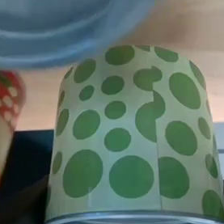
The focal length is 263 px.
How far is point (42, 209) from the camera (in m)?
0.087
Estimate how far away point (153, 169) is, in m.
0.070
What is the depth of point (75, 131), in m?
0.082
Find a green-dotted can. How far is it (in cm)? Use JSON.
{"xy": [133, 154], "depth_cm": 7.2}
